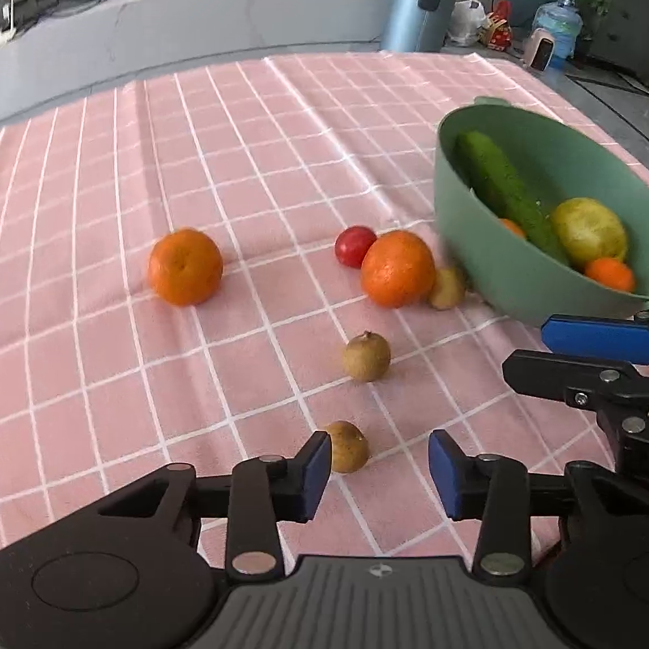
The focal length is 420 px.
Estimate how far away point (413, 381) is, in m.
0.237
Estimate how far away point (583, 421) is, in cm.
24.4
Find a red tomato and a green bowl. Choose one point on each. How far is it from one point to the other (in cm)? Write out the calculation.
Red tomato: at (354, 246), depth ≈ 25.7 cm
Green bowl: at (491, 279), depth ≈ 23.7 cm
Gap across the image ≈ 8.4 cm
Depth gap = 25.7 - 23.7 = 2.0 cm
Straight-line distance = √(gap across the image² + depth gap²) = √(8.4² + 2.0²) = 8.6 cm
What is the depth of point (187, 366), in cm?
21.4
